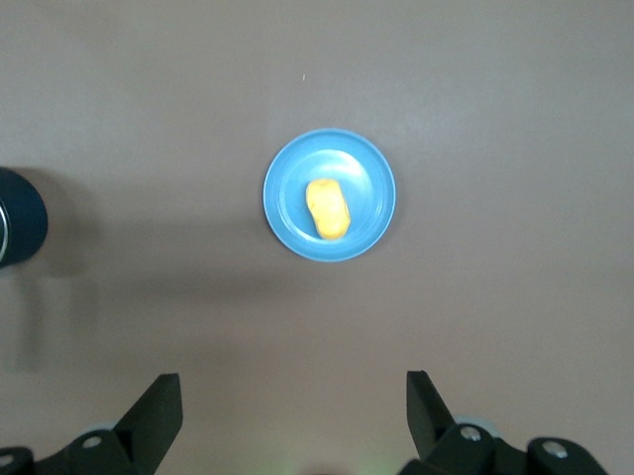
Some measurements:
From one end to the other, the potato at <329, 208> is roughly 91 millimetres.
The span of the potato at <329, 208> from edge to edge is 53 millimetres.
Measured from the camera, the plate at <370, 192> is 584 millimetres away.
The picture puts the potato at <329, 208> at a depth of 546 millimetres.
